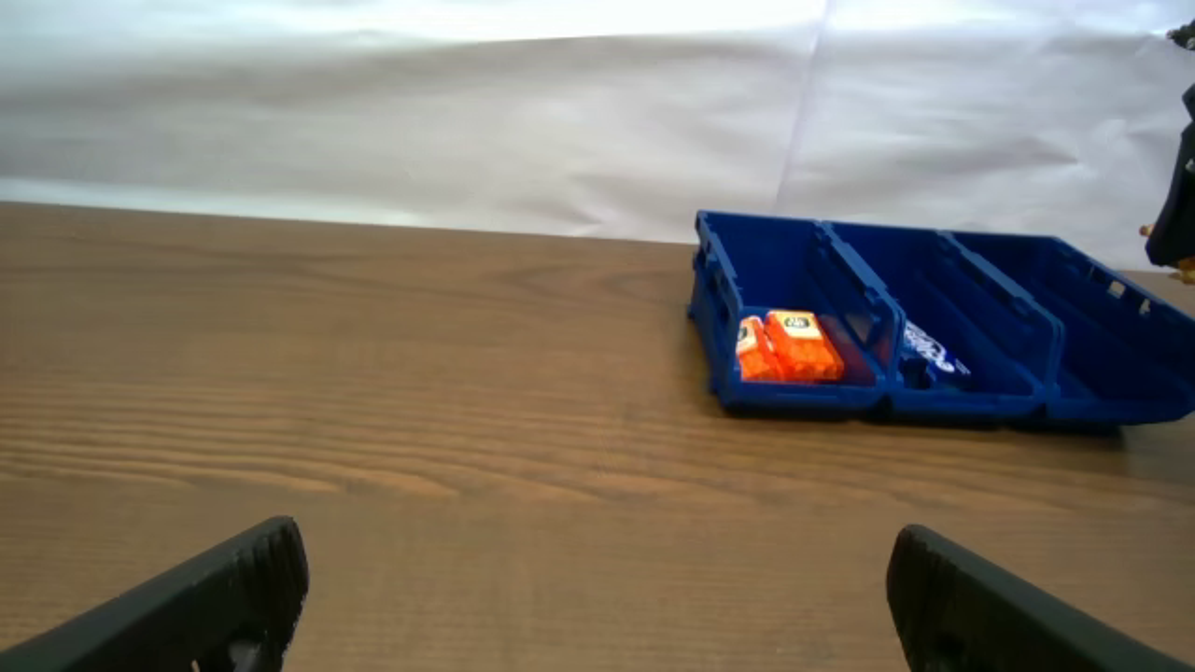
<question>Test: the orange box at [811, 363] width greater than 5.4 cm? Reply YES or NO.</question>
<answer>NO</answer>
